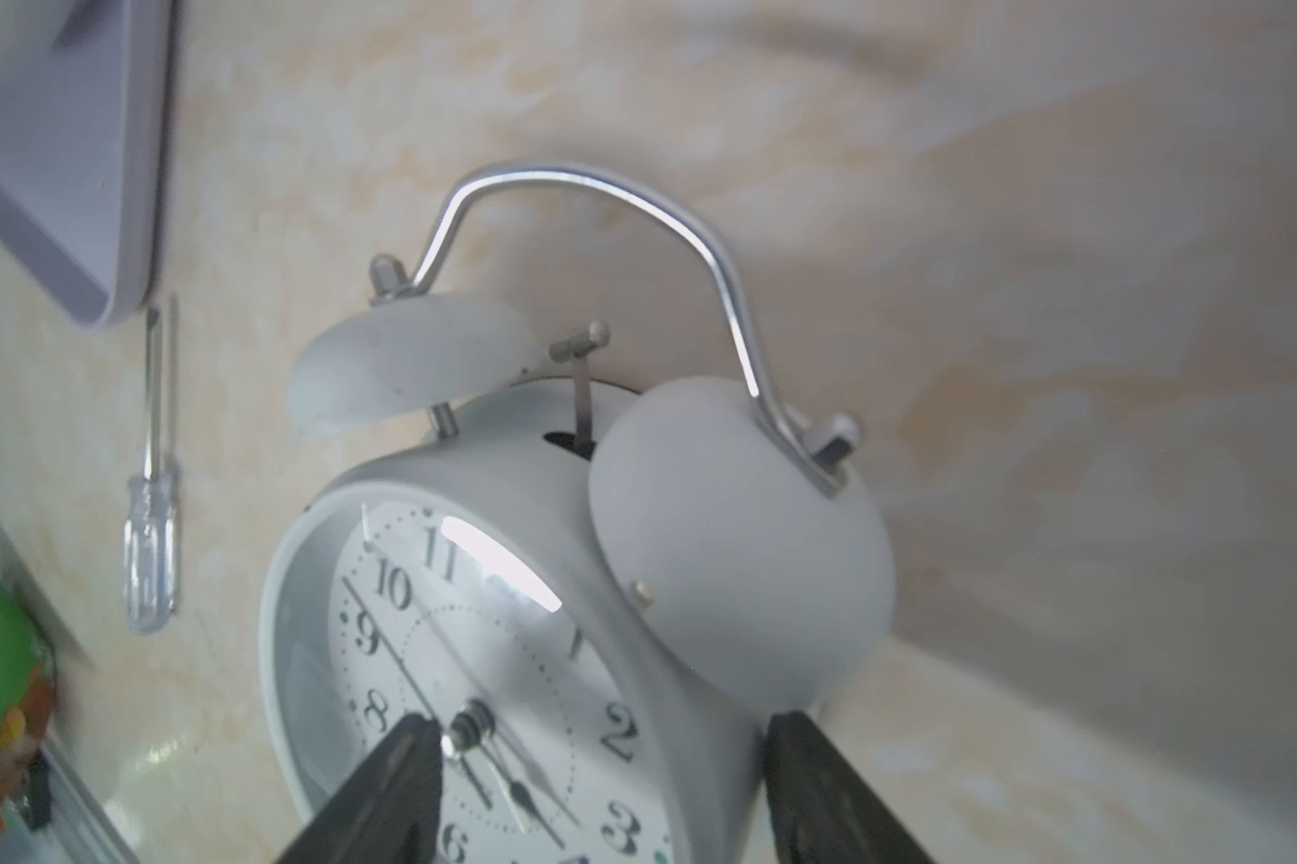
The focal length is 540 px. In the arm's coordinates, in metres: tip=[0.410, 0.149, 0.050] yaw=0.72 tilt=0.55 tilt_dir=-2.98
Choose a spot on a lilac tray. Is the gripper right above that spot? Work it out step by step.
Lilac tray: at (42, 150)
Where the gripper would land: (683, 611)
Error right in the picture ≈ -0.292 m
Error up in the picture ≈ 0.124 m
Picture right, in the arm's axes = (cos(yaw), sin(yaw)) = (cos(0.72), sin(0.72)) = (0.752, 0.659)
Picture up, in the arm's axes = (-sin(yaw), cos(yaw)) = (-0.659, 0.752)
Move = error right · picture right + error up · picture up = -0.292 · (0.752, 0.659) + 0.124 · (-0.659, 0.752) = (-0.301, -0.099) m
New position = tip + move = (0.410, 0.149) + (-0.301, -0.099) = (0.109, 0.050) m
Distance to move = √((-0.301)² + (-0.099)²) = 0.317 m
Lined up (within 0.02 m)? 0.317 ≥ 0.02, so no
